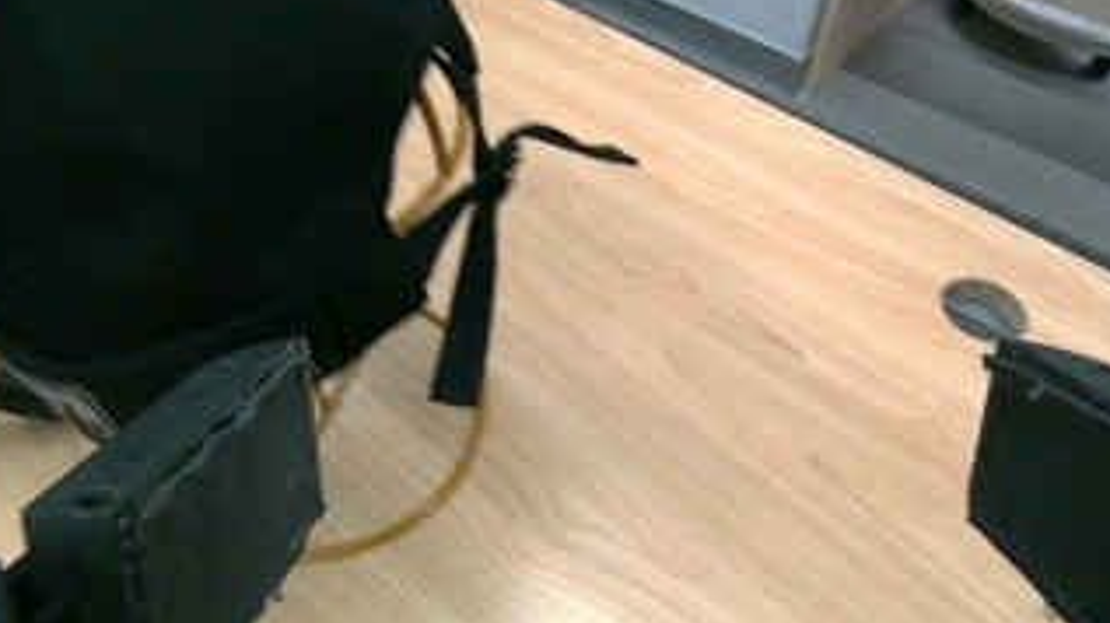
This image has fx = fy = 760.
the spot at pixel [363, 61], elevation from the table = 0.224 meters
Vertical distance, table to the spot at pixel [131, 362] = 0.181 meters
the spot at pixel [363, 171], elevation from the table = 0.201 meters
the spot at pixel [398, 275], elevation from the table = 0.174 meters
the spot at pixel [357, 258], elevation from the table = 0.185 meters
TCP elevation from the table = 0.239 meters
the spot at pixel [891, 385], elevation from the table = 0.000 meters
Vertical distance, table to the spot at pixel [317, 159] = 0.209 meters
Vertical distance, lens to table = 0.330 meters
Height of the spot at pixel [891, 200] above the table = 0.000 meters
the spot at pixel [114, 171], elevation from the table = 0.221 meters
